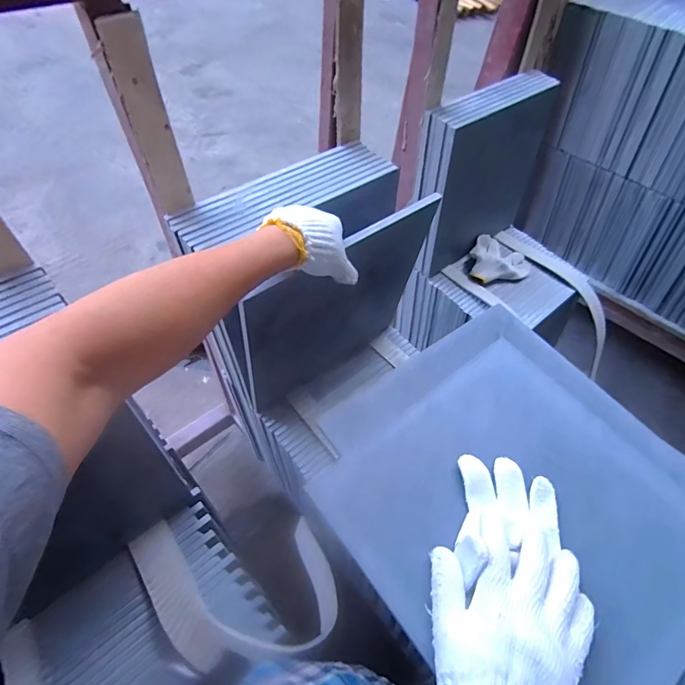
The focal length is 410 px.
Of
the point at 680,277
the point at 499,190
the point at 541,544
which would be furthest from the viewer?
the point at 680,277

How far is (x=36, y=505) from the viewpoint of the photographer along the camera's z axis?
0.190 metres

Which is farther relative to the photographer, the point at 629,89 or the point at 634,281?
the point at 634,281

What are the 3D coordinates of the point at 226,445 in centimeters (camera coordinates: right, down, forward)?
(-31.7, 28.0, 112.2)

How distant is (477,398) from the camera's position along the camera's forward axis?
18.28 inches

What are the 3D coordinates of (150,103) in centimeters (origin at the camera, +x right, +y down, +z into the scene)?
(-19.1, -23.8, 41.0)

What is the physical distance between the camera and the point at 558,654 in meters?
0.296

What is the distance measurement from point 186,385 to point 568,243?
4.152ft

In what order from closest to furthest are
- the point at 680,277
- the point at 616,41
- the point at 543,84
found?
the point at 543,84, the point at 616,41, the point at 680,277

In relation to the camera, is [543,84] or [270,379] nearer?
[270,379]

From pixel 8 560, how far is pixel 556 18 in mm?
1359

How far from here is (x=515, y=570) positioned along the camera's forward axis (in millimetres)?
342

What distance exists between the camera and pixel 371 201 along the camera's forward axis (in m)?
0.569

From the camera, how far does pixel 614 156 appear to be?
1.112m

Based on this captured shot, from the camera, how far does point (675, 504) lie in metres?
0.407

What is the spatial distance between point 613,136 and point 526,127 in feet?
1.626

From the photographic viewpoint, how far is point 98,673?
1.586 feet

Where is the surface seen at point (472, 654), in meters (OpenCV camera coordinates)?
(0.094, 0.224, 0.295)

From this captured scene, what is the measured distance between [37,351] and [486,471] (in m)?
0.377

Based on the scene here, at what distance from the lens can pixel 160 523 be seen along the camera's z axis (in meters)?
0.573

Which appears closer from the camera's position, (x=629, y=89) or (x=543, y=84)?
(x=543, y=84)

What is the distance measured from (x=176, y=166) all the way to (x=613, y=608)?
0.614 m

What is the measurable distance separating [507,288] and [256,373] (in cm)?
59.6
